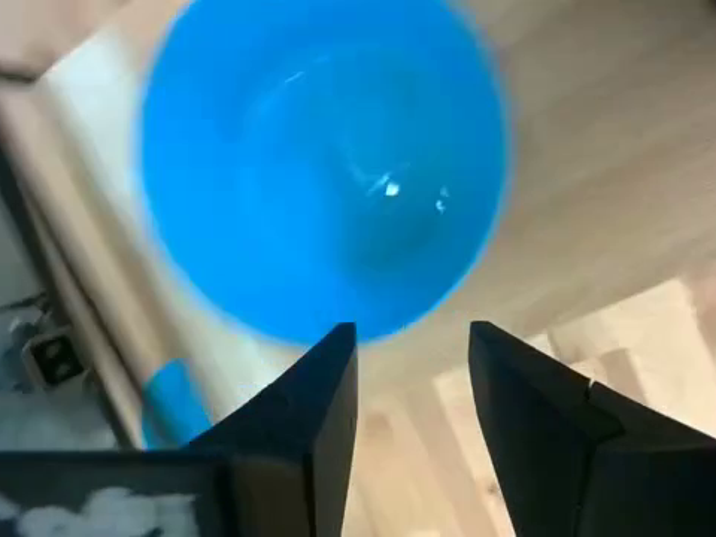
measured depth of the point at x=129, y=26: 20.8cm.
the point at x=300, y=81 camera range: 17.8cm.
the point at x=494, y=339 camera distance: 9.5cm.
